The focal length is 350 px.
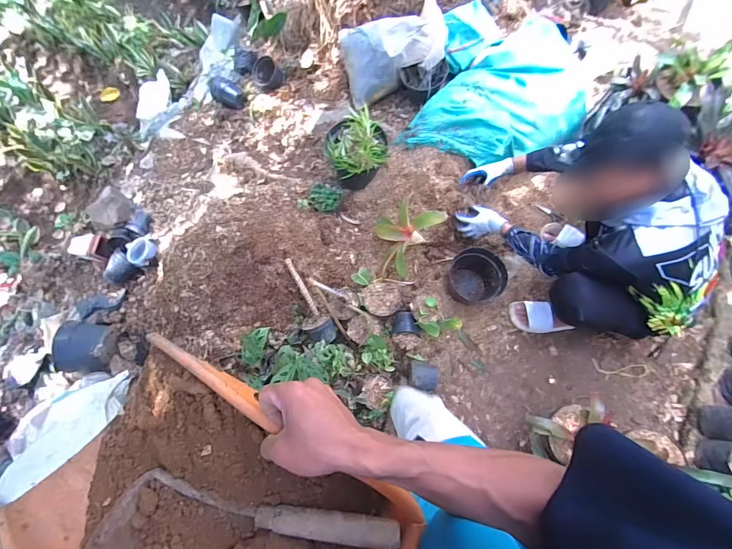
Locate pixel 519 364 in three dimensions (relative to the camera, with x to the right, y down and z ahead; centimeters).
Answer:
(60.8, 35.8, 139.5)

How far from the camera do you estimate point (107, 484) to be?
1.442 ft

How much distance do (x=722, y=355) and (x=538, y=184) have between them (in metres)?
0.940

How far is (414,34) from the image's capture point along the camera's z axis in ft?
5.504

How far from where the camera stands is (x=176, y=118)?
2137 millimetres

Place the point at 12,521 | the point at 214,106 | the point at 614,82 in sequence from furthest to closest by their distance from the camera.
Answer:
1. the point at 214,106
2. the point at 614,82
3. the point at 12,521

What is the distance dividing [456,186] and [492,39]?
83.8 cm

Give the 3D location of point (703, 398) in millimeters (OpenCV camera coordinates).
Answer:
(1202, 443, 1251)

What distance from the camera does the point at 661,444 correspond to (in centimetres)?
110.6

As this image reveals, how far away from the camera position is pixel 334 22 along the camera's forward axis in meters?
1.842

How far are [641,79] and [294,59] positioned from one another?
5.264ft

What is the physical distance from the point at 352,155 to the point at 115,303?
1282mm

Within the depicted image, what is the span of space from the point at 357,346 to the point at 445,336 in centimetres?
35.8

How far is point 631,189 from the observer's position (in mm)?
970

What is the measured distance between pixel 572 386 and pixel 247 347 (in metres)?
1.218

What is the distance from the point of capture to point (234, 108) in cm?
197.3

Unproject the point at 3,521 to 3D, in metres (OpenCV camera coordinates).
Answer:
(-0.388, 0.264, 0.366)

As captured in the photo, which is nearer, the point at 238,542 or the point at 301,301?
the point at 238,542

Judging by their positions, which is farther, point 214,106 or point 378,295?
point 214,106

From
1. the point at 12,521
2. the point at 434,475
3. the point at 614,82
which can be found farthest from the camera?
the point at 614,82

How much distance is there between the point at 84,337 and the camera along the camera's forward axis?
1493 mm

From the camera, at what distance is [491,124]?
4.644ft

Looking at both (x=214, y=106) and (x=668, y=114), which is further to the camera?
(x=214, y=106)
